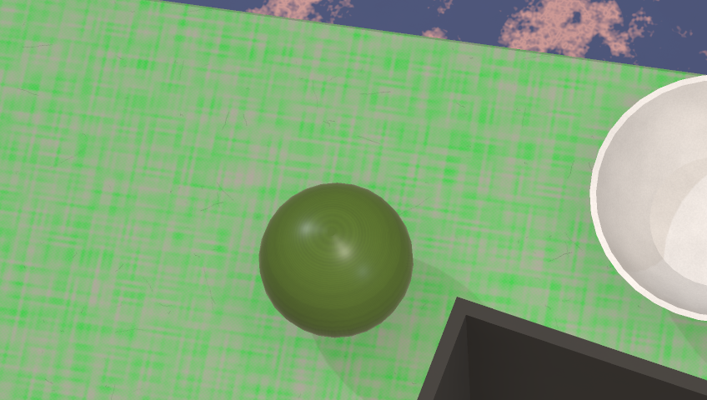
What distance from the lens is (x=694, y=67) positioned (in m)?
2.24

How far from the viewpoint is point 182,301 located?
4.892ft

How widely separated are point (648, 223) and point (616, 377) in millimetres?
198

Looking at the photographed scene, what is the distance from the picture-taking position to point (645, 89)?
1.52m

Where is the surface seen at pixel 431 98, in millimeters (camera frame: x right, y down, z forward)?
(38, -50, 1524)

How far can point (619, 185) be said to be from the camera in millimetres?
1481

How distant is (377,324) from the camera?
1.45 m

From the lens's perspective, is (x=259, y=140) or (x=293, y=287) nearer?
(x=293, y=287)

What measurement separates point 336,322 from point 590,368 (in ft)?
0.55

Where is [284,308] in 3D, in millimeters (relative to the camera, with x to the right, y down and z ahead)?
(-32, 51, 1440)

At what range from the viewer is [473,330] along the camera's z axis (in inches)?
51.80

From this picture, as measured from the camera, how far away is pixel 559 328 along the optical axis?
147.6cm

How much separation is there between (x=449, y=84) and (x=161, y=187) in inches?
5.95

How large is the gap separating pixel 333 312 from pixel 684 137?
0.20 metres

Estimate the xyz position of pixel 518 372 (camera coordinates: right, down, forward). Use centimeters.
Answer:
(7.2, 7.5, 134.6)

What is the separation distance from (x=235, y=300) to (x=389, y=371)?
0.08m

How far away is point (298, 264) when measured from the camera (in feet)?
4.67

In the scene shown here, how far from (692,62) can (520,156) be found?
75.5 centimetres

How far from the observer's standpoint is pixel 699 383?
1.28 m
